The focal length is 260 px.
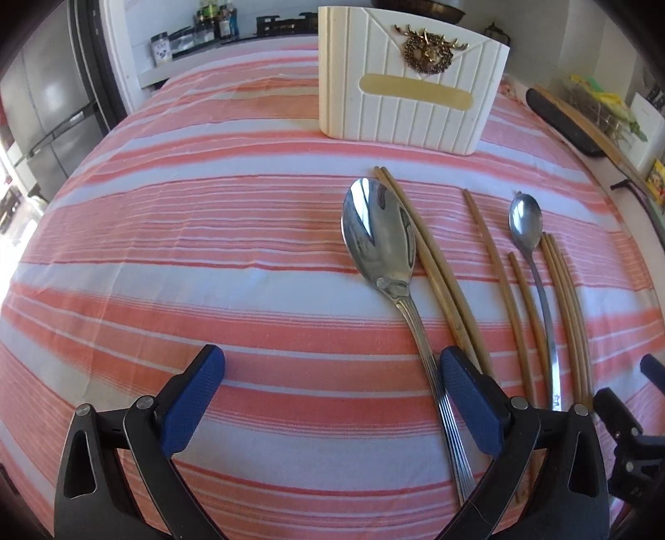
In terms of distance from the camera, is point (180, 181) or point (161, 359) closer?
point (161, 359)

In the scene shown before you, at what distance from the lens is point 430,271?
0.13m

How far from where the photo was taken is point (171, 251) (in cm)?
14.0

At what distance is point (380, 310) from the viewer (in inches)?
4.82

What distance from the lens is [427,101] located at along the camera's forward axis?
0.16 meters

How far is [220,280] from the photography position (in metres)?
0.13

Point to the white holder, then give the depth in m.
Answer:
(412, 96), 0.161 m

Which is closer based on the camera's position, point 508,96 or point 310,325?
point 310,325

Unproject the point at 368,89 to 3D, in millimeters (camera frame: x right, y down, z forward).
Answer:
(30, -145, 161)

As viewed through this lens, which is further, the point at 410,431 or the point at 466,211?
the point at 466,211

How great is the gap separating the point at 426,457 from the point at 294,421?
0.06 m

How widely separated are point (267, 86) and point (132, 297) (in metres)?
0.34

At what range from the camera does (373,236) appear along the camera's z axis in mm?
125

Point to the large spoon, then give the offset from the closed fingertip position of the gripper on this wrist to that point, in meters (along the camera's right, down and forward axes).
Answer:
(382, 237), offset (0.026, -0.053, -0.006)

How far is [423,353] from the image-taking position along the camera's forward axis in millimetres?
110

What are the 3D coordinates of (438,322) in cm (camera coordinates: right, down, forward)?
(5.4, 2.4, 11.9)

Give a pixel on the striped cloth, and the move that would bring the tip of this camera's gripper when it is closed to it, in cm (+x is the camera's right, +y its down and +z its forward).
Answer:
(208, 258), offset (-7.0, -4.5, 0.7)

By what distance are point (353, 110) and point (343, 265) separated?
5.39 inches

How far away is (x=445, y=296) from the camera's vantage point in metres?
0.12

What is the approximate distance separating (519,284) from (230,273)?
175 mm
